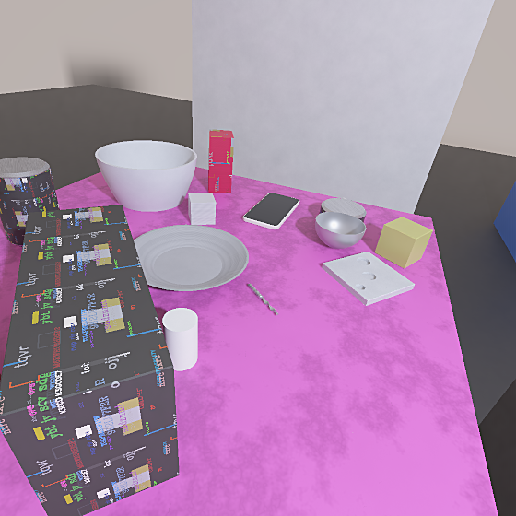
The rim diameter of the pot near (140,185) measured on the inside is 0.17 m.
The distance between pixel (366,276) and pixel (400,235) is 0.09 m.
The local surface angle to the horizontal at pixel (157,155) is 76°.
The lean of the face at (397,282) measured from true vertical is 90°.
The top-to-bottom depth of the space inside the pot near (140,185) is 0.08 m.
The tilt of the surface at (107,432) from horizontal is 90°.
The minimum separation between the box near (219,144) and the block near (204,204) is 0.10 m.
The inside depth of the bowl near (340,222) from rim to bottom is 0.03 m.
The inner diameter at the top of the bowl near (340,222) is 0.08 m.
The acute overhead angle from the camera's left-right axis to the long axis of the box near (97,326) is 65°.
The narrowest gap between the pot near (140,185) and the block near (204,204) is 0.02 m.
